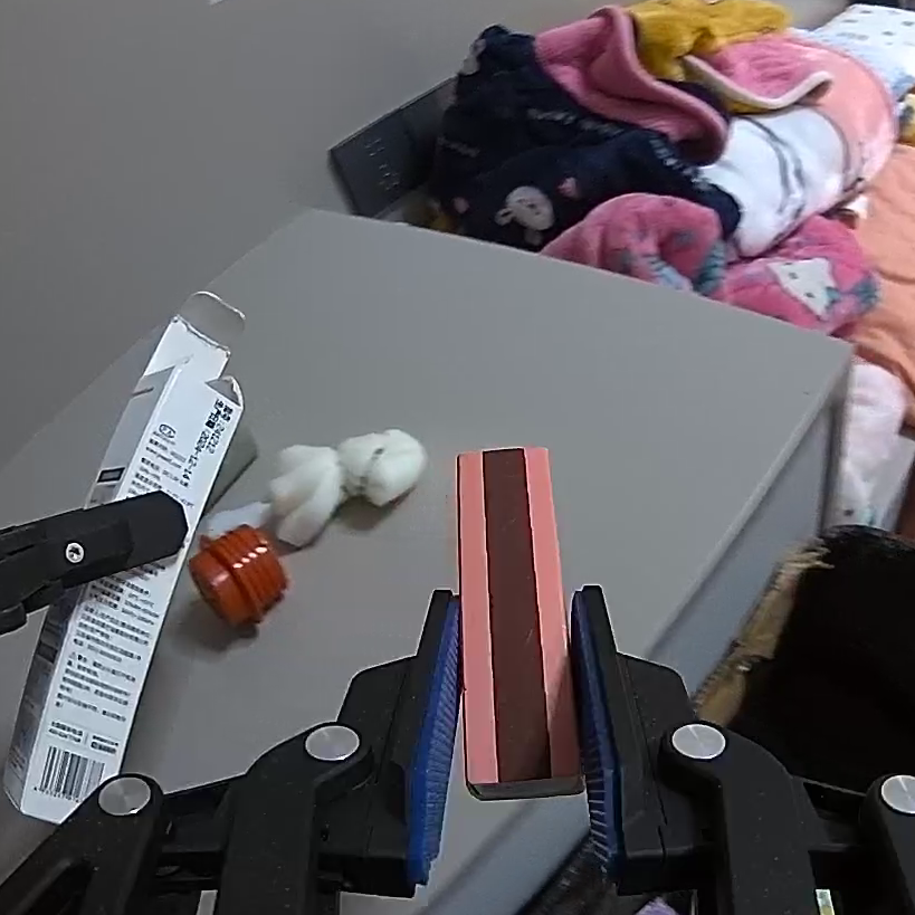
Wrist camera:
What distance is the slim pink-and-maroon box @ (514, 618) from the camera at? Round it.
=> 11 cm
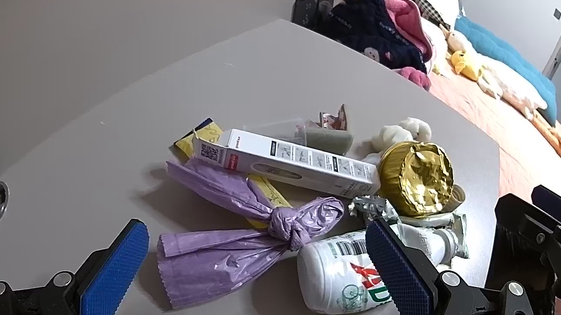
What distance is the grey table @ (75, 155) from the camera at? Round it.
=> 24 cm
